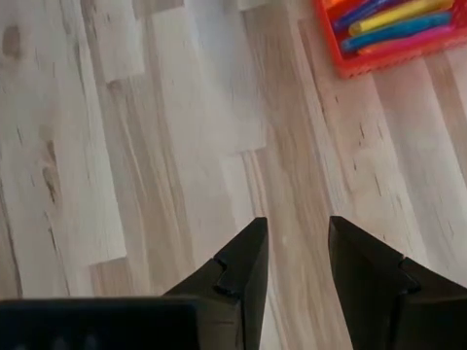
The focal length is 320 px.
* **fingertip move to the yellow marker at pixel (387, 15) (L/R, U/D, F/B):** 3 inches to the right; 3 inches up; 7 inches forward
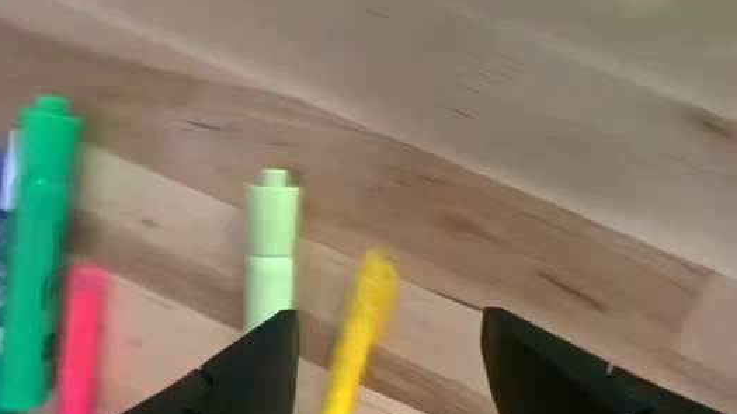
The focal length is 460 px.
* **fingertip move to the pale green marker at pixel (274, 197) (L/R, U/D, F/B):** 1 inch to the left; 1 inch up; 2 inches forward
